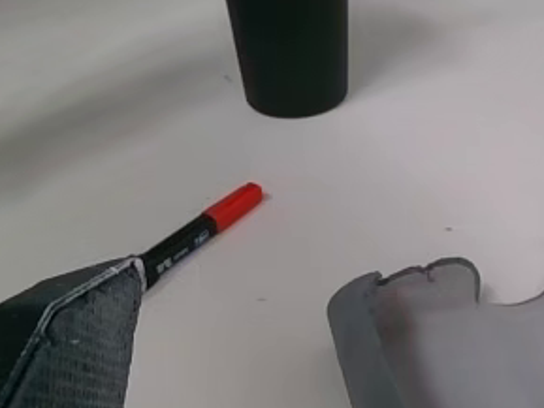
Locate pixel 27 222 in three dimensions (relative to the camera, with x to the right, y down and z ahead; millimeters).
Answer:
(-115, 9, 363)

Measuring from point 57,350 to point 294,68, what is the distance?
341 millimetres

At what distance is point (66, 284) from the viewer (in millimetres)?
85

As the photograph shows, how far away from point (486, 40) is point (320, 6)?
0.148 m

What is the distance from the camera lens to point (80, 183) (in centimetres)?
38.5

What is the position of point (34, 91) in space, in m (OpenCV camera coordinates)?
(-0.146, -0.070, 0.477)

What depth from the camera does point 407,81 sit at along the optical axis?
1.454 ft

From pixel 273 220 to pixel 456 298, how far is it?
100 mm

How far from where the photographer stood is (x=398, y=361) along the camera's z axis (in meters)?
0.250

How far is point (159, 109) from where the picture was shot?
0.445 m

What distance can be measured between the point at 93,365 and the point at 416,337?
0.190 metres

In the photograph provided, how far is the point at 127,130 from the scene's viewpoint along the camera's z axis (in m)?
0.426

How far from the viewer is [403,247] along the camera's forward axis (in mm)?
310

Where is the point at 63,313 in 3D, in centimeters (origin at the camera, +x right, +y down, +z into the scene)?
(-2.1, 1.1, 7.6)

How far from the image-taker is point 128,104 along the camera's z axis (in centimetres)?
45.3

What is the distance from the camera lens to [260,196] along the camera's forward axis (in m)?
0.352
